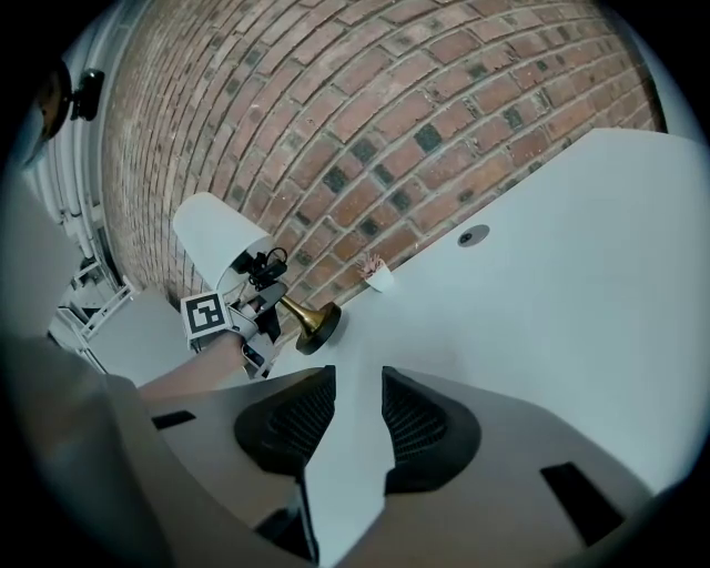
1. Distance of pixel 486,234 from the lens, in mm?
226 mm
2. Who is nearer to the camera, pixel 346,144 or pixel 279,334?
pixel 346,144
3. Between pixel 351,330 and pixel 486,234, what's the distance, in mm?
313 mm
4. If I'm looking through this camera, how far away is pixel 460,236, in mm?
274 mm
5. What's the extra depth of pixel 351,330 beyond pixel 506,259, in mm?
179 mm
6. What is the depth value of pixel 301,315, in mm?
337 mm
